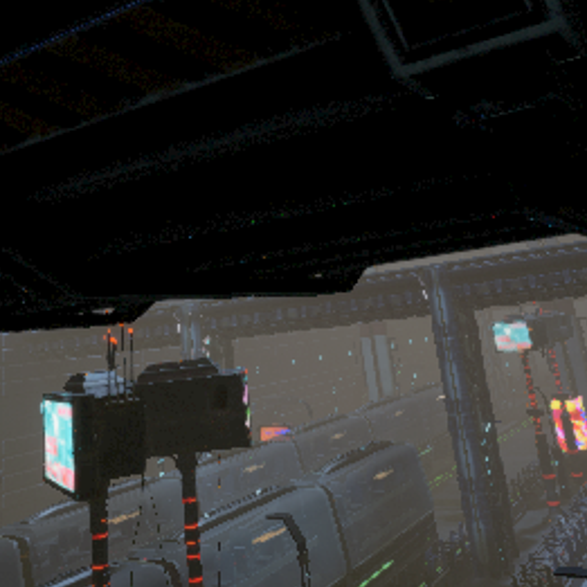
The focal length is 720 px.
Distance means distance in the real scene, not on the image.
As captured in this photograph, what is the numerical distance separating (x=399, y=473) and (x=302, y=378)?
40.2m

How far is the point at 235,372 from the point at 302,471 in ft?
78.4

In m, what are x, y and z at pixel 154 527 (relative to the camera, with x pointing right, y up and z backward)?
(-5.31, -8.38, -29.38)

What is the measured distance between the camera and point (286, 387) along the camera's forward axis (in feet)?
231

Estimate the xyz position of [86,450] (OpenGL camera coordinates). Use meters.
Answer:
(-3.21, -2.29, -11.75)

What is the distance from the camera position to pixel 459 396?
3148cm

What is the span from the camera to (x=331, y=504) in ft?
89.4

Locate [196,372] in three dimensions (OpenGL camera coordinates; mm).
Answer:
(-1965, -1443, -15030)

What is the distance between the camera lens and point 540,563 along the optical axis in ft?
98.4

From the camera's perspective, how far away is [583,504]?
3648 cm

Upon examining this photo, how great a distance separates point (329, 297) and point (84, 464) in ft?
76.3

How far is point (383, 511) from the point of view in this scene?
33.5 m

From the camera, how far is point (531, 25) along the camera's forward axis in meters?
0.90

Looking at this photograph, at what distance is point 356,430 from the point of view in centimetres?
4454

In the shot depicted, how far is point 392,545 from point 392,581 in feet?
6.47

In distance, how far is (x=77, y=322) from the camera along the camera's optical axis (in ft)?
12.1
